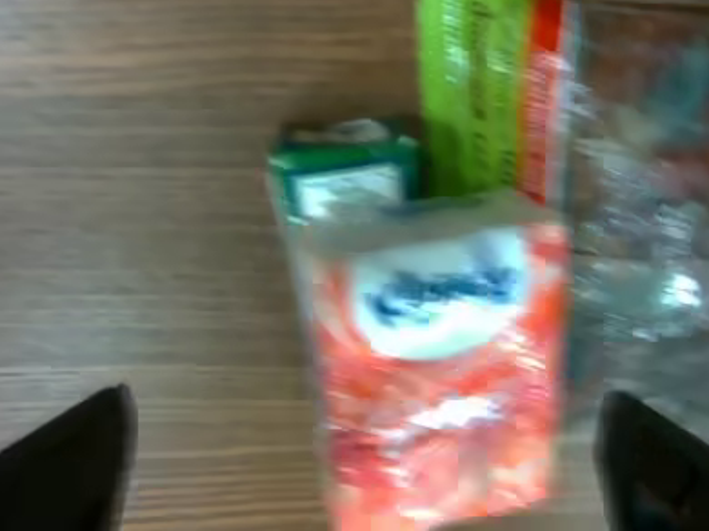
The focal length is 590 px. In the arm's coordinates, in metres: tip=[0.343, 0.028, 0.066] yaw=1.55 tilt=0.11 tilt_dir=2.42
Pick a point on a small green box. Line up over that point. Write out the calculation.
Small green box: at (342, 166)
Spot straight below the gripper: (357, 346)
Offset right in the picture ≈ -0.002 m
Offset up in the picture ≈ 0.028 m
Picture right, in the arm's axes = (cos(yaw), sin(yaw)) = (cos(1.55), sin(1.55)) = (0.021, 1.000)
Picture up, in the arm's axes = (-sin(yaw), cos(yaw)) = (-1.000, 0.021)
Move = offset right × picture right + offset up × picture up = -0.002 × (0.021, 1.000) + 0.028 × (-1.000, 0.021) = (-0.028, -0.001) m
Target = tip + move = (0.343, 0.028) + (-0.028, -0.001) = (0.315, 0.027) m
Length of the move = √((-0.028)² + (-0.001)²) = 0.028 m
Lined up to begin with (within 0.02 m)? 0.028 ≥ 0.02, so no
